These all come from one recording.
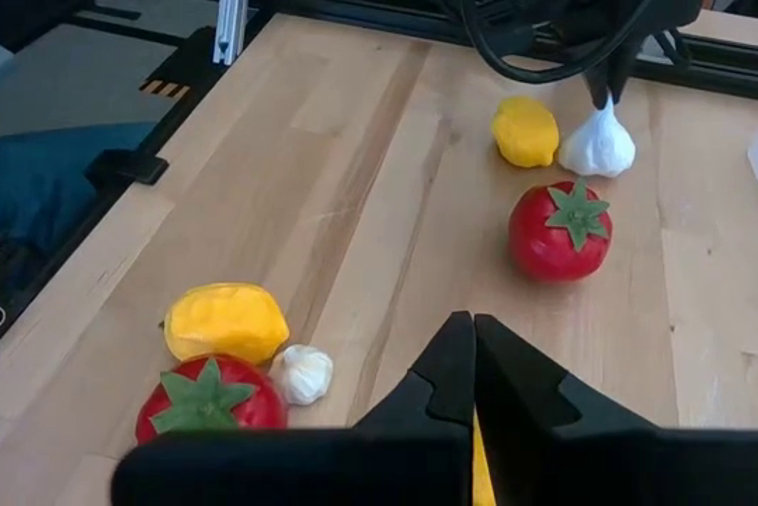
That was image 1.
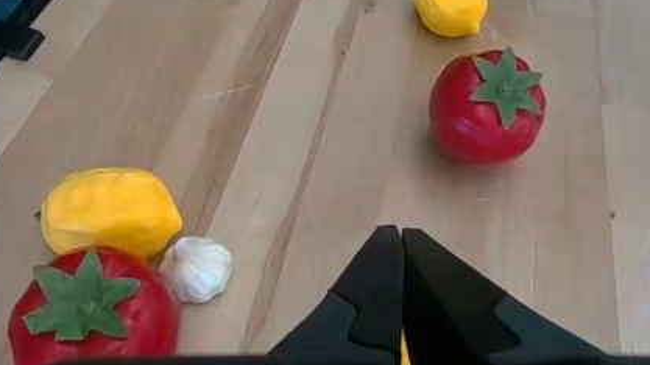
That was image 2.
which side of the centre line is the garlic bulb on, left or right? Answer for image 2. Left.
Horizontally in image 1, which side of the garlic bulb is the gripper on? Left.
